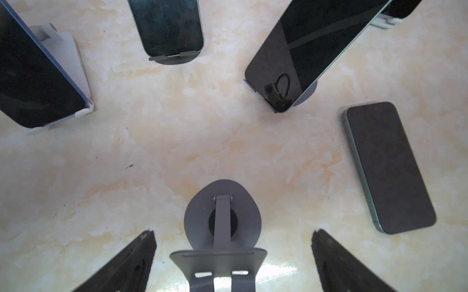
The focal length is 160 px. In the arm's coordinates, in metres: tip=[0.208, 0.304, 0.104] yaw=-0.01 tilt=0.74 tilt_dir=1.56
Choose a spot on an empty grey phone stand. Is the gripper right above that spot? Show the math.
Empty grey phone stand: pixel (222, 227)
Spot straight below the gripper: (231, 221)
Offset right in the picture ≈ -0.008 m
Offset up in the picture ≈ -0.004 m
Picture right, in the arm's axes = (cos(yaw), sin(yaw)) = (cos(-0.01), sin(-0.01)) = (1.000, -0.010)
Picture up, in the arm's axes = (-sin(yaw), cos(yaw)) = (0.010, 1.000)
Move = offset right × picture right + offset up × picture up = -0.008 × (1.000, -0.010) + (-0.004) × (0.010, 1.000) = (-0.008, -0.004) m
New position = tip + move = (0.208, 0.304) + (-0.008, -0.004) = (0.200, 0.300) m
Length of the move = √((-0.008)² + (-0.004)²) = 0.009 m
Lined up (within 0.02 m)? 0.009 < 0.02, so yes
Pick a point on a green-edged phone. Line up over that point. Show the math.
Green-edged phone: pixel (387, 166)
Spot straight below the gripper: (231, 221)
Offset right in the picture ≈ 0.191 m
Offset up in the picture ≈ 0.053 m
Picture right, in the arm's axes = (cos(yaw), sin(yaw)) = (cos(-0.01), sin(-0.01)) = (1.000, -0.010)
Picture up, in the arm's axes = (-sin(yaw), cos(yaw)) = (0.010, 1.000)
Move = offset right × picture right + offset up × picture up = 0.191 × (1.000, -0.010) + 0.053 × (0.010, 1.000) = (0.192, 0.051) m
New position = tip + move = (0.208, 0.304) + (0.192, 0.051) = (0.400, 0.355) m
Length of the move = √(0.192² + 0.051²) = 0.199 m
Lined up before the move (within 0.02 m)? 0.199 ≥ 0.02, so no
